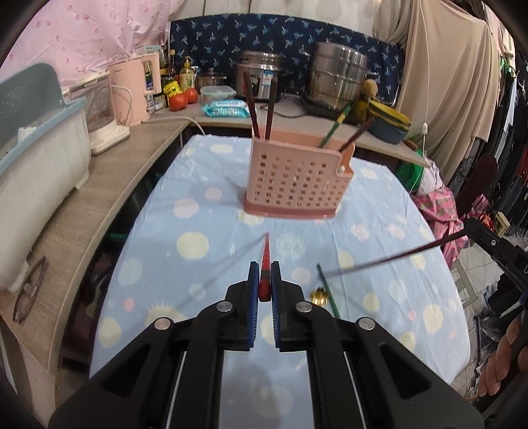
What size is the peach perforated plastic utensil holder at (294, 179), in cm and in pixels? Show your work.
Physical size ≈ 15.5 cm
Edges: (294, 218), (306, 134)
Size in pixels = √((306 − 294)² + (218 − 134)²) = 85 px
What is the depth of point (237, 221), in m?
0.35
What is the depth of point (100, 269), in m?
0.44
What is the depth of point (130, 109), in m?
0.45
